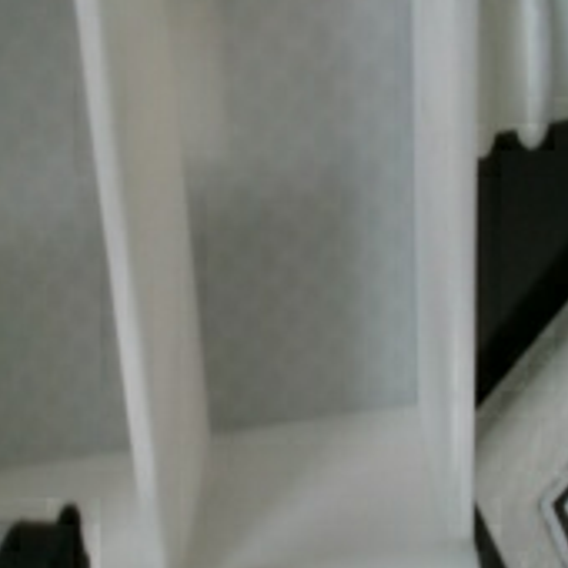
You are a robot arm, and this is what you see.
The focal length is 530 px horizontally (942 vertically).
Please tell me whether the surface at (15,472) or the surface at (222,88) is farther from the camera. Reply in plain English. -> Between the surface at (15,472) and the surface at (222,88), the one lying at greater depth is the surface at (15,472).
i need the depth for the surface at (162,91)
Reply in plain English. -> The surface at (162,91) lies at roughly 0.124 m from the camera.
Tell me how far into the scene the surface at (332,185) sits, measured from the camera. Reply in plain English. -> The range from the camera to the surface at (332,185) is 0.135 m.
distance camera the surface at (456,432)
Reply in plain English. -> The distance between the camera and the surface at (456,432) comes out to 0.099 m.
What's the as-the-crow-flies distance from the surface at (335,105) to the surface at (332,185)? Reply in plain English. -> The surface at (335,105) and the surface at (332,185) sit about 0.012 m from each other.
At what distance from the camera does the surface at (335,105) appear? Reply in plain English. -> The range from the camera to the surface at (335,105) is 0.131 m.
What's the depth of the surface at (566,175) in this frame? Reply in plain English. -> The distance between the lens and the surface at (566,175) is 0.132 m.
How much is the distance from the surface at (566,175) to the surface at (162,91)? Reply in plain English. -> The segment joining the surface at (566,175) and the surface at (162,91) has a length of 0.101 m.
